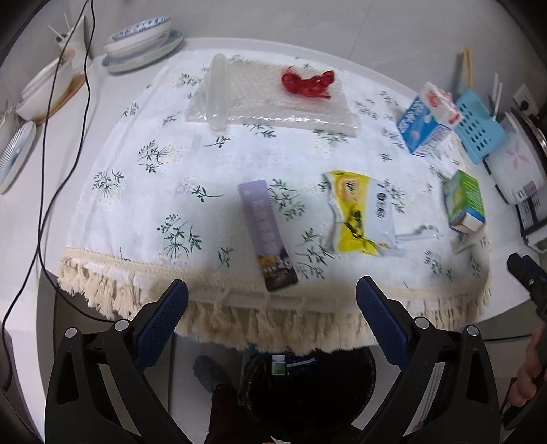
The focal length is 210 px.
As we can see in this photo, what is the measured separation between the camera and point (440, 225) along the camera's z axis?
0.711 feet

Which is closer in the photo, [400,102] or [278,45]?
[400,102]

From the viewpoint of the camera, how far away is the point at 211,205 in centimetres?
18.6

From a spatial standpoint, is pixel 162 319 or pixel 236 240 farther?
pixel 236 240

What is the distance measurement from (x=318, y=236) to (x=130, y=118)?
10.72 inches

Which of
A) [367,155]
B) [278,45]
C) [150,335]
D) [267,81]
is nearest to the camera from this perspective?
[150,335]

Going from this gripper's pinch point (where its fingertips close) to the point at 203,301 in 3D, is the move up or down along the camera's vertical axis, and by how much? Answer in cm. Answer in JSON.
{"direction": "down", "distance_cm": 2.6}

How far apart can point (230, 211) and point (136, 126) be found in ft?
0.577

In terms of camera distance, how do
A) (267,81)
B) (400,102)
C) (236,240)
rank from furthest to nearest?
(400,102) → (267,81) → (236,240)

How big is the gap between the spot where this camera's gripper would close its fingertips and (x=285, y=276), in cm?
4.1

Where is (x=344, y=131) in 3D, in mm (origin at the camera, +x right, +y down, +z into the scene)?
(96, -122, 246)

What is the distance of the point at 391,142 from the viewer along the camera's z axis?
0.259m

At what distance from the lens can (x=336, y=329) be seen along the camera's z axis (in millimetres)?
158

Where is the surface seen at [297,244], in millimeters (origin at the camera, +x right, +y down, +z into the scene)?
(23, 17, 182)

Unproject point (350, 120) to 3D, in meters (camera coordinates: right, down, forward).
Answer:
(0.112, -0.147, 0.257)

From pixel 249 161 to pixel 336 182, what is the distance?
0.297 feet

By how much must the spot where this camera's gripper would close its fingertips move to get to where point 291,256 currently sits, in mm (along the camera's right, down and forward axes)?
(17, -7, 46)

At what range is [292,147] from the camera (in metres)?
0.223

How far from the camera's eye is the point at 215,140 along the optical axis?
21.4 cm

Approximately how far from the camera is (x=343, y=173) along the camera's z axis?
20.0 cm

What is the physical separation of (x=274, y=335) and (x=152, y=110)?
0.975 feet

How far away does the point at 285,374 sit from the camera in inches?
19.75

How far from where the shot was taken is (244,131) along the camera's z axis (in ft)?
0.735

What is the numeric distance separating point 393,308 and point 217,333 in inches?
5.07

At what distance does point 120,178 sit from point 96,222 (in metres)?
0.055

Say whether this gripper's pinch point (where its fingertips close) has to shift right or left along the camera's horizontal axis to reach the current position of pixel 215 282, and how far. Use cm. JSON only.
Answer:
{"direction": "left", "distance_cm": 4.4}
